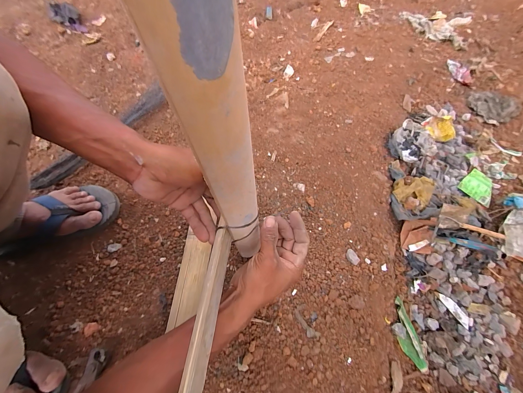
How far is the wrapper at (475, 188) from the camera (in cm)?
54.1
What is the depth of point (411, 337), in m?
0.406
